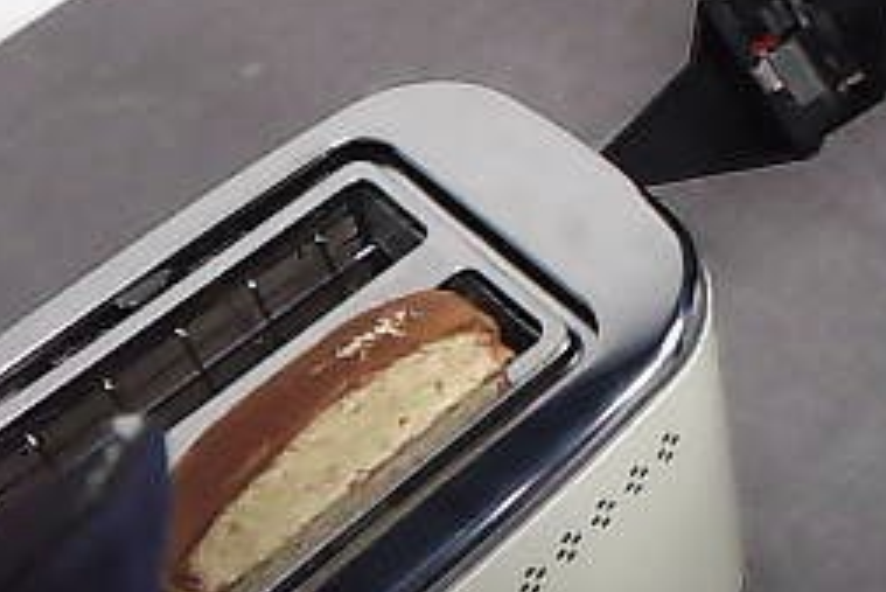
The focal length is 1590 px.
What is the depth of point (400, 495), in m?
0.406
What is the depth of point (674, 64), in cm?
76.2
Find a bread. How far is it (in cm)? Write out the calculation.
Pixel: (393, 376)
Edge pixels: (266, 379), (360, 502)
Span in pixels = sqrt((360 - 266)^2 + (502 - 379)^2) = 155 px
Real span: about 4.0 cm
Depth = focal length * real span / span in pixels = 1590 * 4.0 / 155 = 41.0 cm
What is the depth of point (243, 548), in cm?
39.8
